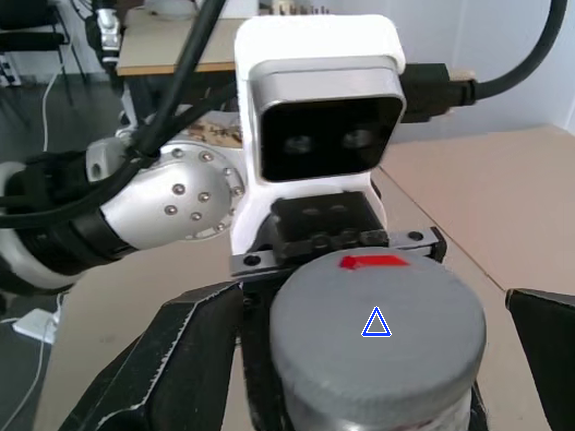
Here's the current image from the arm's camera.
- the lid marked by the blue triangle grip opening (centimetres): 4.3
